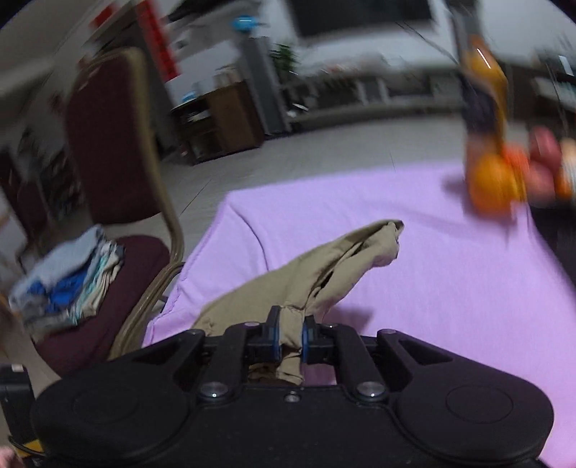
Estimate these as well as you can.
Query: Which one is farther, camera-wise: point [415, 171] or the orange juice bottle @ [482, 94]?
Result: point [415, 171]
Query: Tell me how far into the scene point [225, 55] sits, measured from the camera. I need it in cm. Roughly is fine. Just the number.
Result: 197
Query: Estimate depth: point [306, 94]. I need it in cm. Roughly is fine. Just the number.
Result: 204
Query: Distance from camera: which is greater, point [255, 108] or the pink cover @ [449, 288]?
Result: point [255, 108]
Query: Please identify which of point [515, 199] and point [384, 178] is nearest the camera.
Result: point [515, 199]
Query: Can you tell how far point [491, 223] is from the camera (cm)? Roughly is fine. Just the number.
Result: 34
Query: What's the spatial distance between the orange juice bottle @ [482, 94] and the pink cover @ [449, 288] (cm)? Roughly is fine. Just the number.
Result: 32
